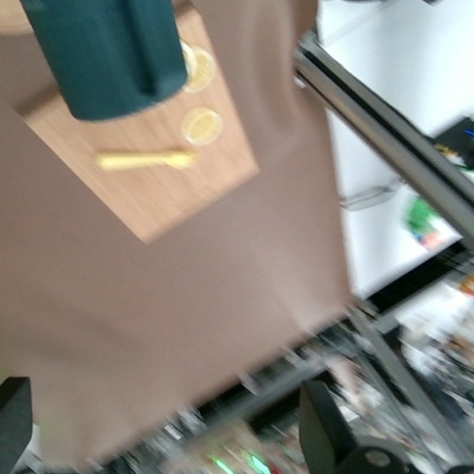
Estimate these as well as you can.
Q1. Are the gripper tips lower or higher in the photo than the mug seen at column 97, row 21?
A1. Lower.

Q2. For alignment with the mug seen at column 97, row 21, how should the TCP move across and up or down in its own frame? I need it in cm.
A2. 3.7 cm to the left, 15.8 cm up.

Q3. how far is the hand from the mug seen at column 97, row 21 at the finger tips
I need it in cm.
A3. 17.6 cm.

